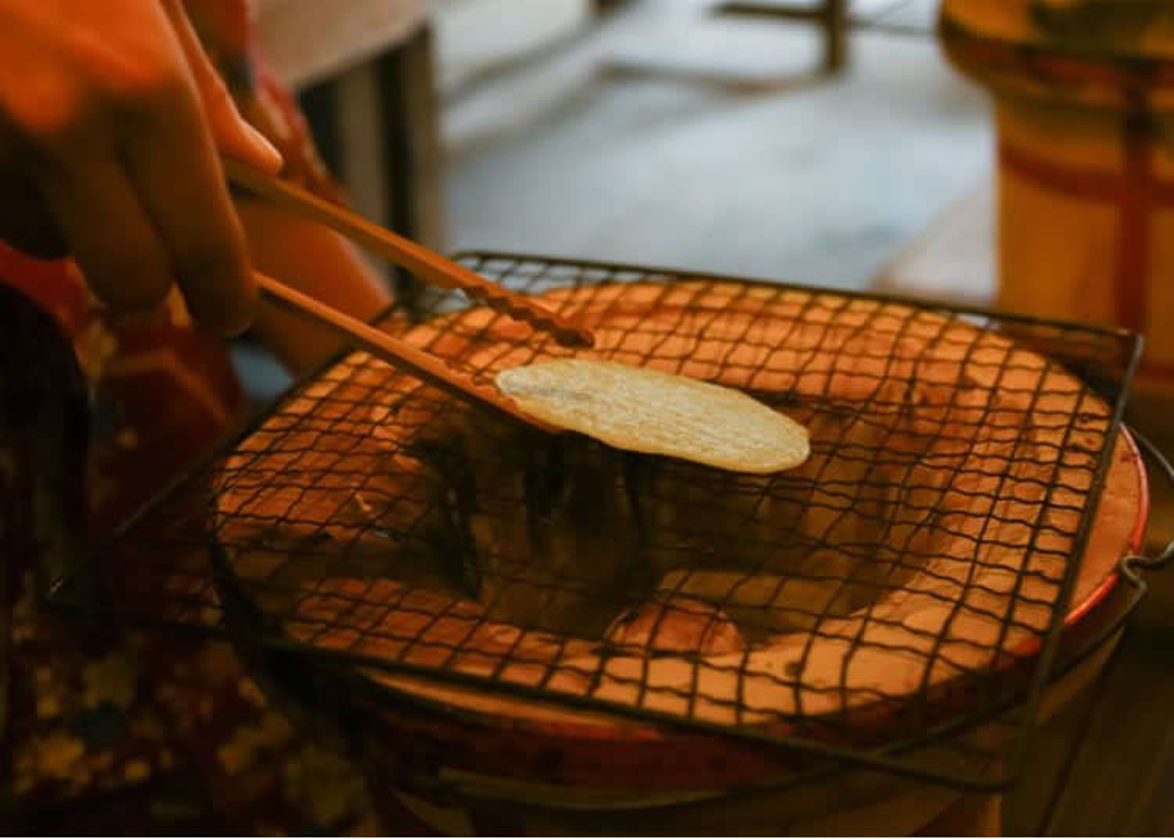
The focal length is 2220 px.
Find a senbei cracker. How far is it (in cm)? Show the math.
Location: (658, 415)
Endpoints: (498, 378), (808, 450)
Size in the image = sqrt((808 - 498)^2 + (450 - 378)^2) = 318 px
True size: about 9.3 cm
Distance from the camera = focal length * true size / size in the image = 2220 * 9.3 / 318 = 64.9 cm
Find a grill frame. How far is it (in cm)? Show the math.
Location: (885, 761)
Endpoints: (55, 581), (1065, 589)
Size in the image = sqrt((1065 - 55)^2 + (589 - 581)^2) = 1010 px
True size: about 25.2 cm
Distance from the camera = focal length * true size / size in the image = 2220 * 25.2 / 1010 = 55.4 cm
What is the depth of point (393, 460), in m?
0.66
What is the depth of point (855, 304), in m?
0.73
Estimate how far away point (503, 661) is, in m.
0.57
